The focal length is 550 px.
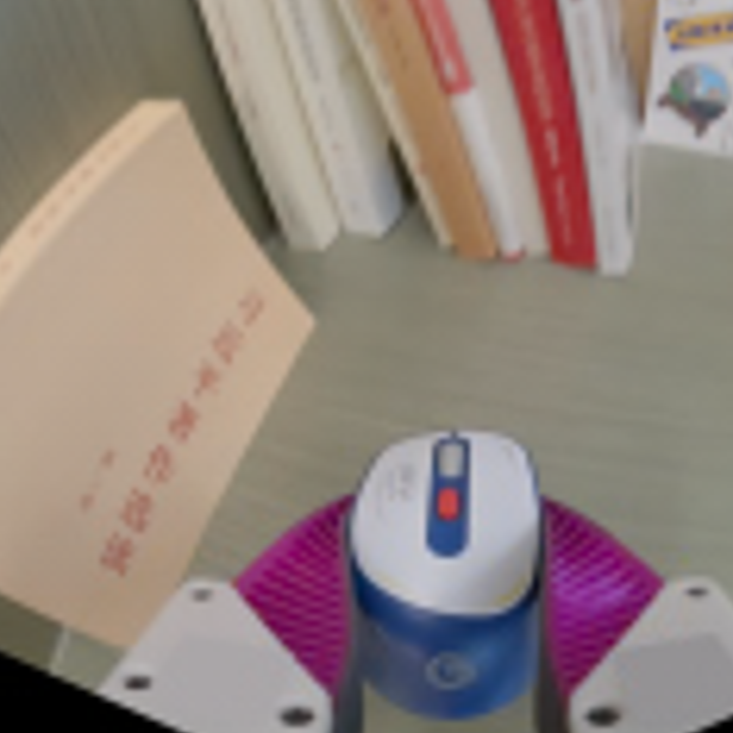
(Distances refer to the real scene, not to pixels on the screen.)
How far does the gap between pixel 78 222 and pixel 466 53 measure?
18.6 centimetres

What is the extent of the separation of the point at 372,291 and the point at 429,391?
0.079 meters

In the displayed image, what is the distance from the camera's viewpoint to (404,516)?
128 mm

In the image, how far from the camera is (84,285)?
0.633 ft

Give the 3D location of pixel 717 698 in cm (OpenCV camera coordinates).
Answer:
(5.0, 5.4, 5.9)

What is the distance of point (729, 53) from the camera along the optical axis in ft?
0.921

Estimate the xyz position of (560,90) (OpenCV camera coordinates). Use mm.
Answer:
(87, -126, 218)

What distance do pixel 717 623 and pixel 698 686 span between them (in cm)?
1.8

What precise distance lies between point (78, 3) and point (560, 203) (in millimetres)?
260

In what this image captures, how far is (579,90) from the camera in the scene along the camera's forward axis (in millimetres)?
211

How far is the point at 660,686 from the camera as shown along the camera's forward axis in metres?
0.066

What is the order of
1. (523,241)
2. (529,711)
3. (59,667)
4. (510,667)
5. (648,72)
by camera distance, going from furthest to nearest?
(648,72) → (523,241) → (59,667) → (529,711) → (510,667)

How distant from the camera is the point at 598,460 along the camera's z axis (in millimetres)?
238

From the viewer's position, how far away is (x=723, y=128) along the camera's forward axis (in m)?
0.323

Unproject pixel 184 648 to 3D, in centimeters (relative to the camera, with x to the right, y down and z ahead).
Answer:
(-3.4, 5.2, 8.6)

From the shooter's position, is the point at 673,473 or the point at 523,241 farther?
the point at 523,241

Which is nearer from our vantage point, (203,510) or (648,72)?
(203,510)

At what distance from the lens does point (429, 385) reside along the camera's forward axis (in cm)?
28.1

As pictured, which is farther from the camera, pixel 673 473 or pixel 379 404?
pixel 379 404

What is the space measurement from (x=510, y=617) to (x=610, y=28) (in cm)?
25.7

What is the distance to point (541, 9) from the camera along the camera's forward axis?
0.620 feet

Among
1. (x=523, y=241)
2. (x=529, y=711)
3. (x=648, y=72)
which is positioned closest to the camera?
(x=529, y=711)

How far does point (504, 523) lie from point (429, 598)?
0.086 feet
